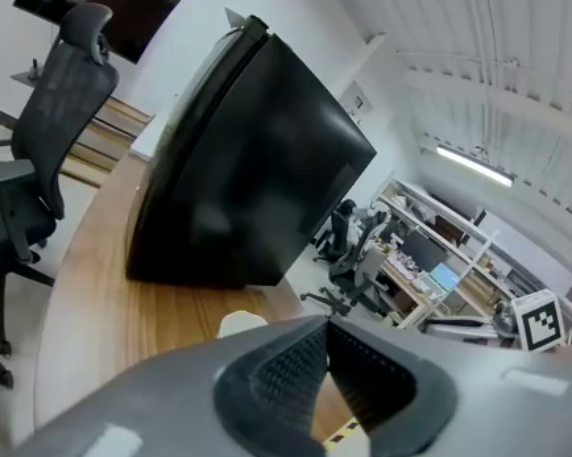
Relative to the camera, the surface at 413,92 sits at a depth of 2.14m.
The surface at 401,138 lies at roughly 2.71m from the camera.
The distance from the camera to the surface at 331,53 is 1.62m.
